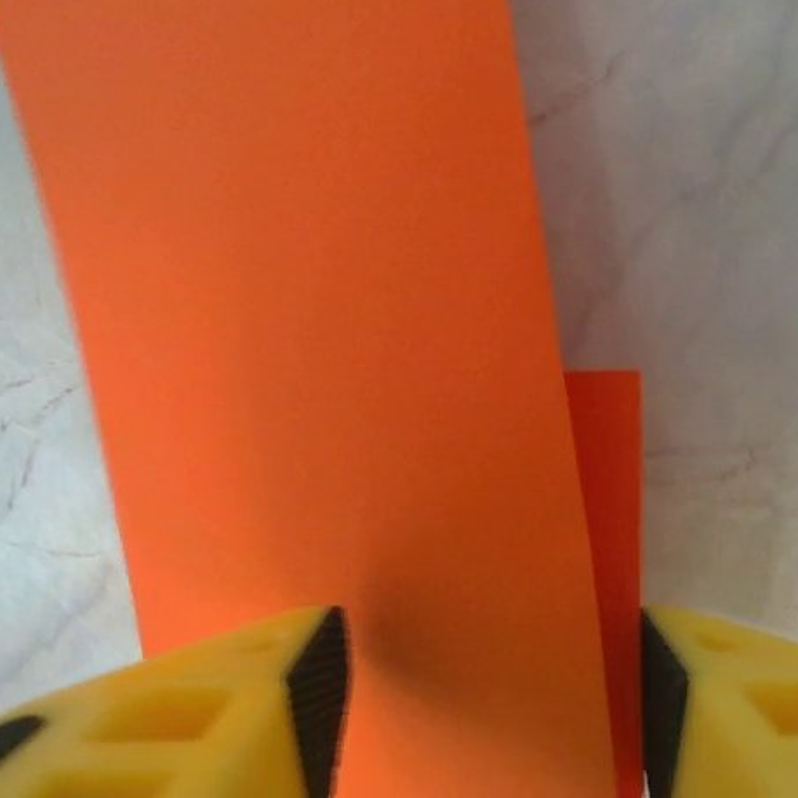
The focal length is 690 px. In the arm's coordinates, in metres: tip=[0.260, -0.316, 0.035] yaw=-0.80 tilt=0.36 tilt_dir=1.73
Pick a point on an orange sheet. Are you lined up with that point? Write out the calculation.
Orange sheet: pixel (279, 153)
Spot straight below the gripper: (491, 631)
Error right in the picture: about -0.030 m
Error up in the picture: about 0.064 m
Picture right, in the arm's axes = (cos(yaw), sin(yaw)) = (cos(-0.80), sin(-0.80)) = (0.697, -0.717)
Picture up, in the arm's axes = (-sin(yaw), cos(yaw)) = (0.717, 0.697)
Move = error right * picture right + error up * picture up = -0.030 * (0.697, -0.717) + 0.064 * (0.717, 0.697) = (0.025, 0.066) m
New position = tip + move = (0.260, -0.316) + (0.025, 0.066) = (0.285, -0.250) m
Distance to move = sqrt(0.025^2 + 0.066^2) = 0.071 m
Lined up (within 0.02 m)? 0.071 >= 0.02, so no
